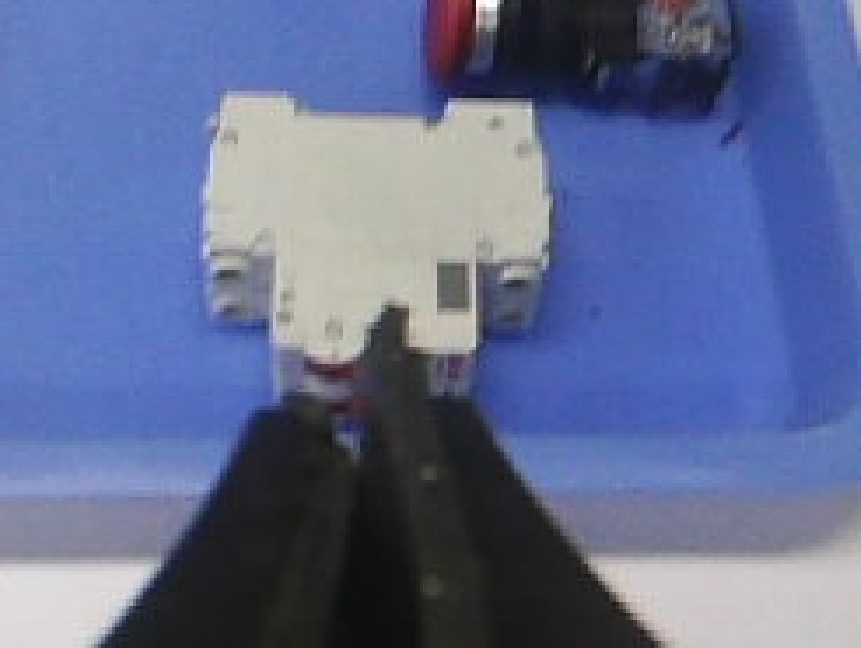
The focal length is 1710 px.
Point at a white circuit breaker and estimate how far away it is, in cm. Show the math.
Position in the image: (341, 215)
Endpoints: (203, 246), (546, 252)
Span in the image = √((546 - 203)² + (252 - 246)²) = 343 px
Actual span ≈ 7.5 cm
Distance from the camera = focal length · actual span / span in the image = 1710 · 7.5 / 343 = 37.4 cm
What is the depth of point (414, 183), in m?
0.39
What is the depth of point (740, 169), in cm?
43.1
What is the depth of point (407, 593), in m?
0.10
